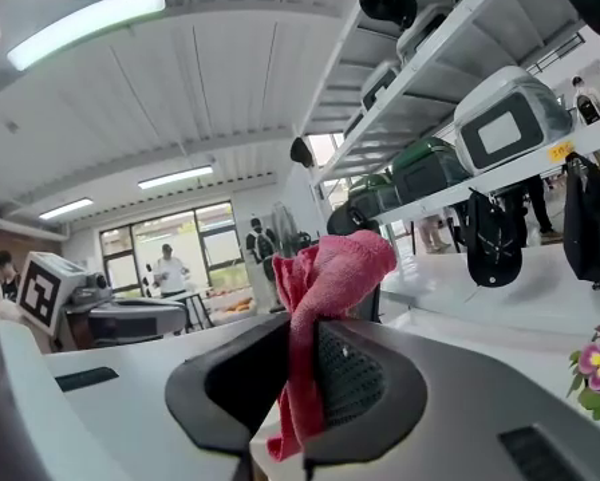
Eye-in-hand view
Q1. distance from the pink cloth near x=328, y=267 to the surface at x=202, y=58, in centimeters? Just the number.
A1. 231

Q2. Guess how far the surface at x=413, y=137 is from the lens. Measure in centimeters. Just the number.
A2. 108

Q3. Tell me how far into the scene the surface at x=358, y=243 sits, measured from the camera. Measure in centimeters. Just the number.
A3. 11

